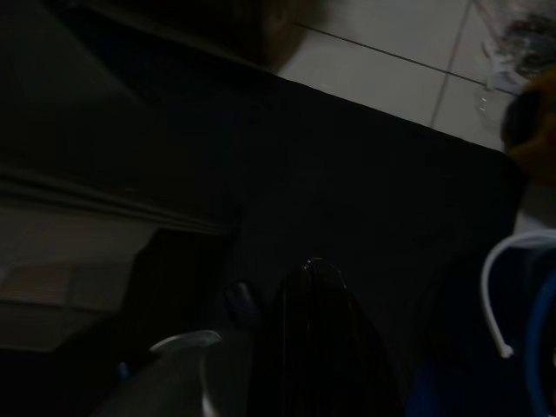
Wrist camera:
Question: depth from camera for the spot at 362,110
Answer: ~68.2 centimeters.

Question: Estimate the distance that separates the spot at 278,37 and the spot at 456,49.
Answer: ~36.3 centimeters.

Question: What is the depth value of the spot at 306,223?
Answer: ~63.9 centimeters.

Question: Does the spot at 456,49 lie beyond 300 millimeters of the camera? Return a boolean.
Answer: True

